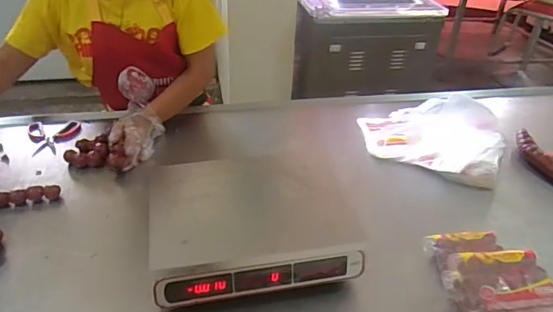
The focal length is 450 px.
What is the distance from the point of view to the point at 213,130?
1229 millimetres

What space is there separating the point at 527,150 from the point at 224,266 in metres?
0.813

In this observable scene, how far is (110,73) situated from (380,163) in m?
0.702

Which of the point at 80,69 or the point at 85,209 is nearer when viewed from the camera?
the point at 85,209

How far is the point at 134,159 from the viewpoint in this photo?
1021 mm

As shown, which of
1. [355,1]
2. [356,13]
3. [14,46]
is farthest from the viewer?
[355,1]

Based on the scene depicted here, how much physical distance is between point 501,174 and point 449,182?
121mm

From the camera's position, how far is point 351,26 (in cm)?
192.2

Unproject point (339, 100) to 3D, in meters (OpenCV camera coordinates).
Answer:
(0.195, -0.170, 1.381)

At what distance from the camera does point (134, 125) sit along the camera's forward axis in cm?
104.3

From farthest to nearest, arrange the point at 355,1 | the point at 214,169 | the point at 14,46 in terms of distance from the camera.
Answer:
the point at 355,1
the point at 14,46
the point at 214,169

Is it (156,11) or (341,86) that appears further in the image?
(341,86)

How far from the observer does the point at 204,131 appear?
122.6 cm

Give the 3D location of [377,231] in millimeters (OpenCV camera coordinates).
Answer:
(199, 149, 883)

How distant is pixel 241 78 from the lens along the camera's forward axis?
7.056 ft

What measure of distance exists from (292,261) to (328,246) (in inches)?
2.48

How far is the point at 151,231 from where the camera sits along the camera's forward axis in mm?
712

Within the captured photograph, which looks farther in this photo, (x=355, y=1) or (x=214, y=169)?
(x=355, y=1)

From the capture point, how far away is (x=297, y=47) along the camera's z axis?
2205mm

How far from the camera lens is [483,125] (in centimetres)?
106.7

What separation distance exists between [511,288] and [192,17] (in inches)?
33.88

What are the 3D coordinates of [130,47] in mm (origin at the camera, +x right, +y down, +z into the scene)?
(-349, -258, 1074)

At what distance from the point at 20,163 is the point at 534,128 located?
145.8 centimetres
